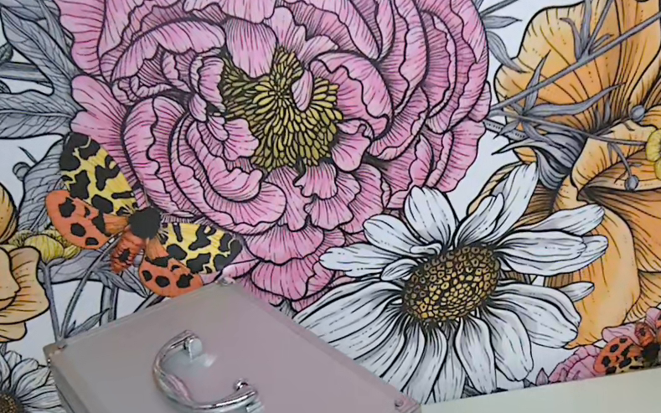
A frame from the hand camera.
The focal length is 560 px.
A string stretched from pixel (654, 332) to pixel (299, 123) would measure four hundred sixty-seven millimetres.
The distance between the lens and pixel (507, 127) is five hundred fifteen millimetres.
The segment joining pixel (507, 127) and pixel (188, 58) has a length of two hundred seventy-three millimetres.
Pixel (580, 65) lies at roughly five hundred three millimetres from the camera.
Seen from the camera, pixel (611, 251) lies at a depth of five hundred sixty-five millimetres.
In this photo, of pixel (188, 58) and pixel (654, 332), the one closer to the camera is pixel (188, 58).
